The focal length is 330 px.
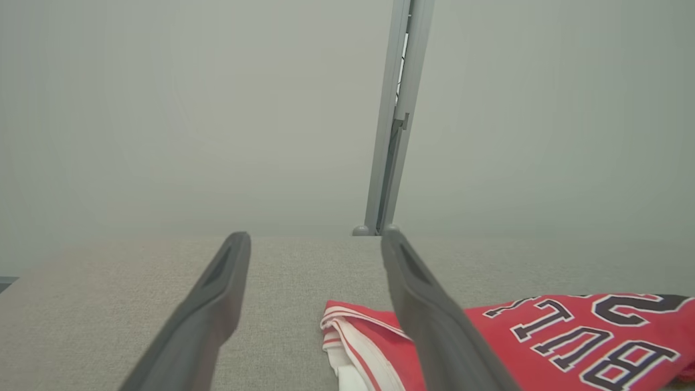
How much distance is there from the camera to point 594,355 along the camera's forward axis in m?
0.238

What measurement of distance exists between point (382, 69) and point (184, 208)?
0.510m

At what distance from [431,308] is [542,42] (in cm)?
77.3

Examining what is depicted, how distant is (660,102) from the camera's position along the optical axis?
74.6 cm

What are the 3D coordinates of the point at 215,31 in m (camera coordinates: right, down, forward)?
(-0.237, -0.296, 0.587)

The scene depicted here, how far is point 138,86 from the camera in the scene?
600 millimetres

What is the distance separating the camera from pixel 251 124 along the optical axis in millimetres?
658

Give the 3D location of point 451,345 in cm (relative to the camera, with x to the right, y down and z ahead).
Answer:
(2.1, 3.0, 6.6)

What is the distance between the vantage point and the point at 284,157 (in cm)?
69.3

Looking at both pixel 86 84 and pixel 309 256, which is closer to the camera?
pixel 309 256

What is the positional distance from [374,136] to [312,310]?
467mm

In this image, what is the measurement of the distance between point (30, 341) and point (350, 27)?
24.96 inches

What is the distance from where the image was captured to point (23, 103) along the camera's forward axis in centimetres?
57.6

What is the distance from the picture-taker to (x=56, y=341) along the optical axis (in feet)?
0.806

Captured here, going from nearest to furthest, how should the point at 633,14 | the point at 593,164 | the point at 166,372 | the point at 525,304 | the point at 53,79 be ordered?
the point at 166,372, the point at 525,304, the point at 53,79, the point at 633,14, the point at 593,164

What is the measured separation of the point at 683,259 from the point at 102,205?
1068 mm

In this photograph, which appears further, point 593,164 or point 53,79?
point 593,164

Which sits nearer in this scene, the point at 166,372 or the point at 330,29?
the point at 166,372

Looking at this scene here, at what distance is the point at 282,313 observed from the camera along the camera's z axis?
304 millimetres

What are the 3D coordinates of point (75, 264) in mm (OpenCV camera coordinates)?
(-330, 82, 362)

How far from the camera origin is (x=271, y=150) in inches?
26.89

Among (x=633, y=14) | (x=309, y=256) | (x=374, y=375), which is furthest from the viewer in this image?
(x=633, y=14)

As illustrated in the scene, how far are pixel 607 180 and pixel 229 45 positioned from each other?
0.886m
